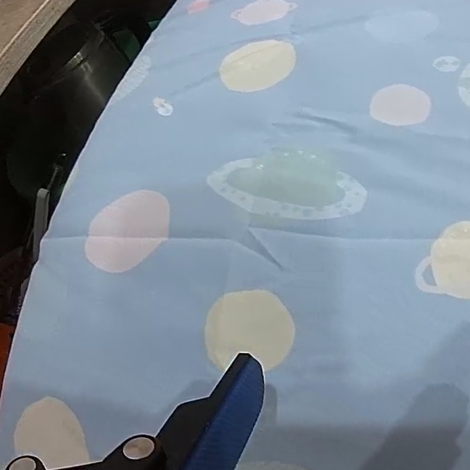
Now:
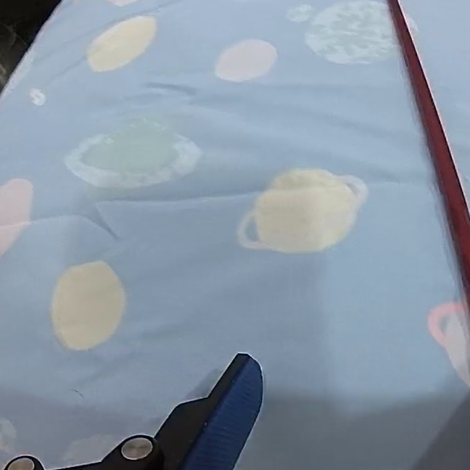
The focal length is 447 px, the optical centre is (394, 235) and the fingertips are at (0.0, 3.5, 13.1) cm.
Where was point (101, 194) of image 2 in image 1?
[256, 220]
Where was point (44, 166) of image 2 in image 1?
[181, 182]
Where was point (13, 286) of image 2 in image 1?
[149, 303]
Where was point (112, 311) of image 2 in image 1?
[280, 342]
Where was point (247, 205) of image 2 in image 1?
[422, 251]
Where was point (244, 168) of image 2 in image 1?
[414, 214]
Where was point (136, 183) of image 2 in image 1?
[299, 215]
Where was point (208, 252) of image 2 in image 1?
[382, 292]
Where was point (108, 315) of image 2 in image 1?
[275, 346]
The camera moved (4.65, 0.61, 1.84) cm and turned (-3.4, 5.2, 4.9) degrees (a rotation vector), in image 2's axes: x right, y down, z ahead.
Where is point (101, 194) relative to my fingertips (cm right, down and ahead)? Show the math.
In image 1: (256, 220)
Lens distortion: too large to triangulate
Depth ≈ 15.4 cm
Right of the camera ≈ -12.0 cm
Down from the camera ≈ -1.7 cm
From the fingertips = (right, down, depth) - fingertips = (-12.0, -1.7, 15.4) - (0.0, 3.5, 13.1) = (-12.0, -5.2, 2.3) cm
Between the fingers? no
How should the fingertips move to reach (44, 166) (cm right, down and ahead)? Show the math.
In image 1: (181, 182)
Lens distortion: too large to triangulate
Depth ≈ 16.2 cm
Right of the camera ≈ -16.6 cm
Down from the camera ≈ -3.3 cm
From the fingertips = (right, down, depth) - fingertips = (-16.6, -3.3, 16.2) - (0.0, 3.5, 13.1) = (-16.6, -6.8, 3.1) cm
Between the fingers? no
